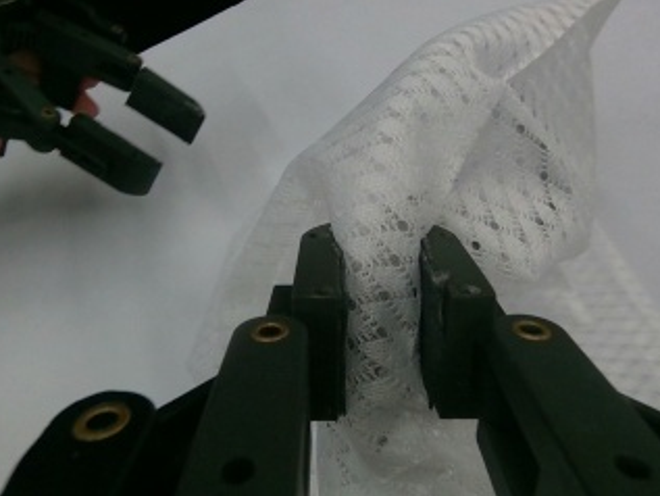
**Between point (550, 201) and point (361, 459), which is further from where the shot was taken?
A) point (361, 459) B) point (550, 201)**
B)

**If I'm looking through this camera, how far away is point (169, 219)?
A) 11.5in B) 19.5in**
A)

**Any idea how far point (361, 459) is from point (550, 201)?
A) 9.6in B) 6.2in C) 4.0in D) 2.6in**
C)

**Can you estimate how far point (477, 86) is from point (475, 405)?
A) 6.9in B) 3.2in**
B)

